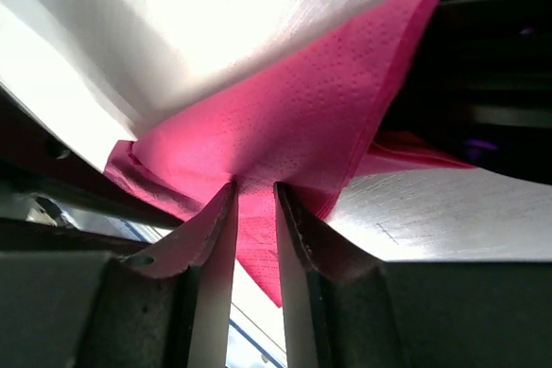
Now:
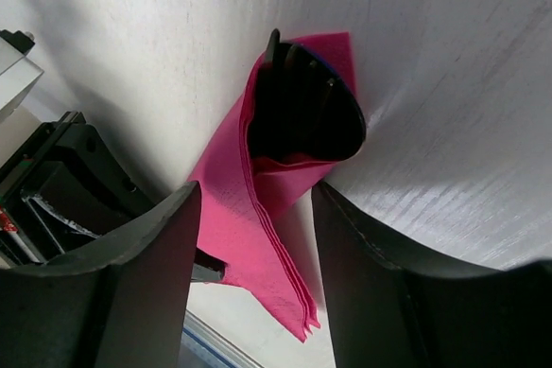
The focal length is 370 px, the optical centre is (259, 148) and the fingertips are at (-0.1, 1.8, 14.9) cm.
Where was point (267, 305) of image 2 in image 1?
[245, 259]
